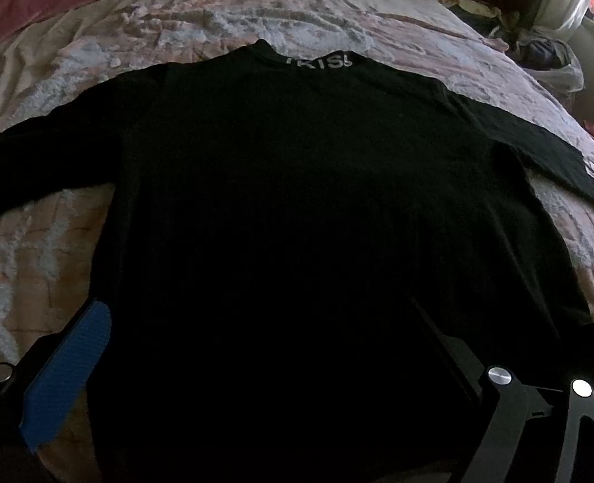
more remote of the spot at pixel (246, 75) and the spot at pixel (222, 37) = The spot at pixel (222, 37)
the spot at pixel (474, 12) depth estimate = 53 inches
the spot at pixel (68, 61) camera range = 14 inches
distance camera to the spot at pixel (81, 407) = 6 inches
